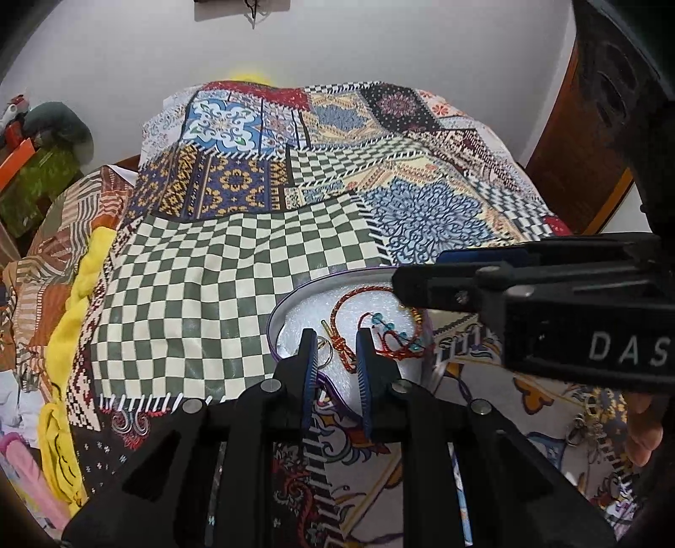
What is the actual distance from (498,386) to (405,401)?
0.318ft

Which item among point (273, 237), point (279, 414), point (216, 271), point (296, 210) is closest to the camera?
point (279, 414)

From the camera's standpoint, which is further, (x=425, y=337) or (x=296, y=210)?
(x=296, y=210)

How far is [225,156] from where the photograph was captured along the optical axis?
1.024ft

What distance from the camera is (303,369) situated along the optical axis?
0.09 m

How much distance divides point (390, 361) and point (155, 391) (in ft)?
0.53

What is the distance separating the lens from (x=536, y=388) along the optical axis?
0.388ft

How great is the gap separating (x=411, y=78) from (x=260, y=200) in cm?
130.2

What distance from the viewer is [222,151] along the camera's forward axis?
12.34 inches

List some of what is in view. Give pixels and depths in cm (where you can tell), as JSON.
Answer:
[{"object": "yellow cloth", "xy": [71, 329]}, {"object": "red-orange braided cord bracelet", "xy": [344, 302]}, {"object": "metal ring", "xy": [325, 352]}, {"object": "round tin tray", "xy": [291, 302], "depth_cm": 16.1}, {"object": "wooden headboard", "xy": [578, 148]}]

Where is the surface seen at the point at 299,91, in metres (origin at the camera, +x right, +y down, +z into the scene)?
(-0.097, -0.450, 0.528)

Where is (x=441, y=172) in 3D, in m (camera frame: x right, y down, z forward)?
(0.127, -0.122, 0.284)

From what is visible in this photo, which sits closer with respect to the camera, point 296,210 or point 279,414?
point 279,414

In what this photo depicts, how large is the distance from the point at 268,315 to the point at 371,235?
108 millimetres

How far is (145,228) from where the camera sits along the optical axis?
0.21 m

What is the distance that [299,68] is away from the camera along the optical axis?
3.021ft

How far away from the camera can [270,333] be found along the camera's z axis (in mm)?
144

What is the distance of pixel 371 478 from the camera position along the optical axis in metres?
0.11
